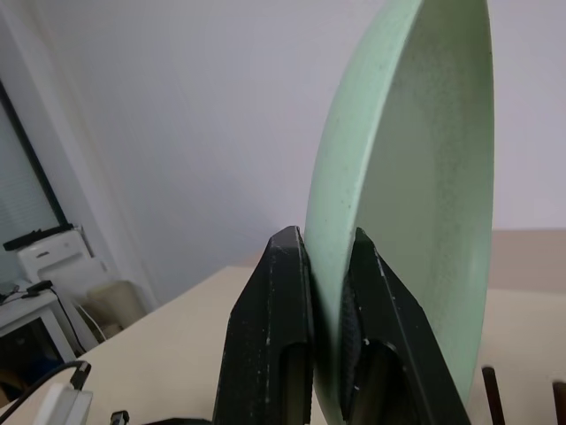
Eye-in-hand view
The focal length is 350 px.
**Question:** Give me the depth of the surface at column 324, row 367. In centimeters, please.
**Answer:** The camera is 6.8 cm from the surface at column 324, row 367.

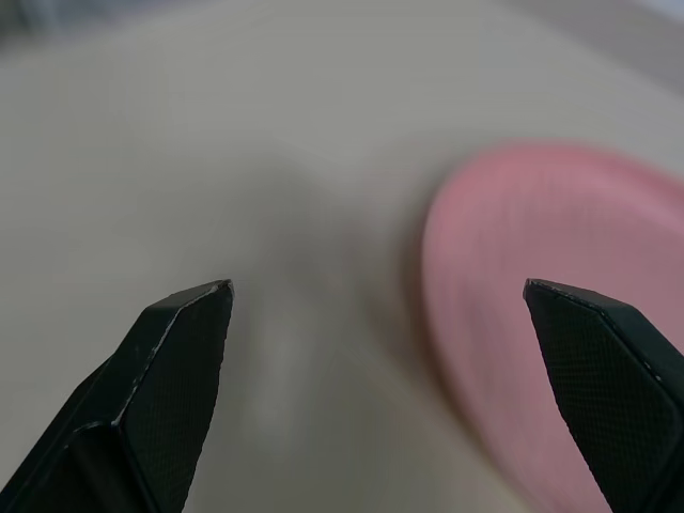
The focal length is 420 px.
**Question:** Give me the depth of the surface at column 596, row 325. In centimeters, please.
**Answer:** The camera is 7.5 cm from the surface at column 596, row 325.

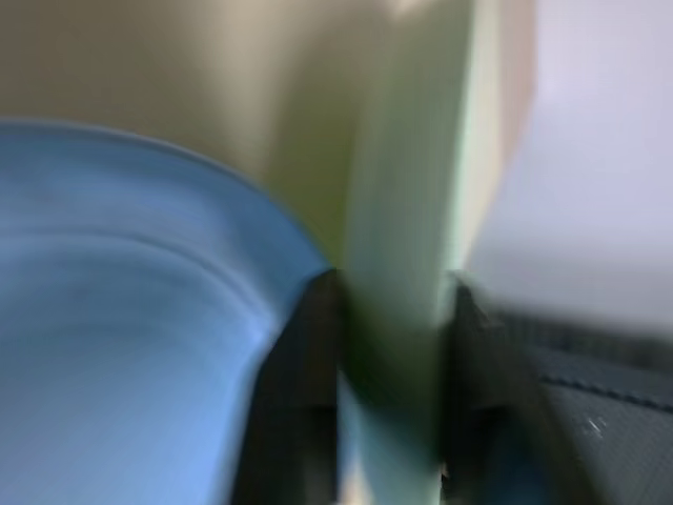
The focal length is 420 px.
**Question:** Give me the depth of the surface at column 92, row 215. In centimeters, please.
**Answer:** The camera is 10.1 cm from the surface at column 92, row 215.

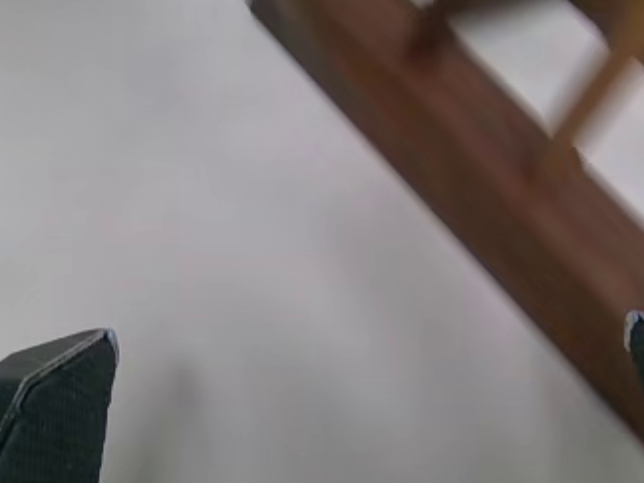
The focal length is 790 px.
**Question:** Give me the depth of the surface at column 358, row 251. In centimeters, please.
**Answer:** The camera is 15.9 cm from the surface at column 358, row 251.

